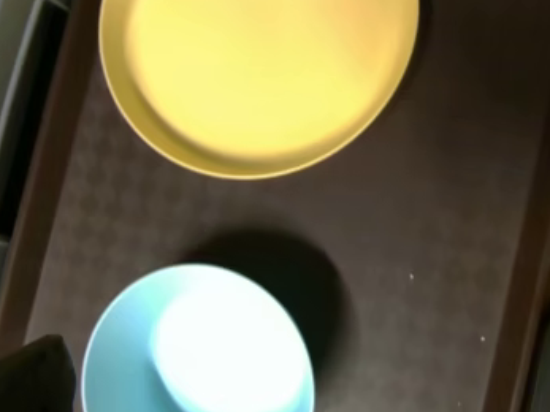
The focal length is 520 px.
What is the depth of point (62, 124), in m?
0.315
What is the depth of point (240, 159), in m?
0.296
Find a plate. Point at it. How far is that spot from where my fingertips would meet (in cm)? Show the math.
Where the fingertips would meet: at (319, 384), depth: about 9.5 cm
Plate: at (259, 13), depth: about 30.2 cm
Ahead = object depth - fingertip depth = 30.2 - 9.5 = 20.7 cm
Right of the fingertips: about -3.6 cm
Down from the fingertips: about -14.2 cm
Distance = sqrt(ahead^2 + right^2 + down^2) = sqrt(20.7^2 + (-3.6)^2 + (-14.2)^2) = 25.4 cm
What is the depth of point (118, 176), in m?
0.311
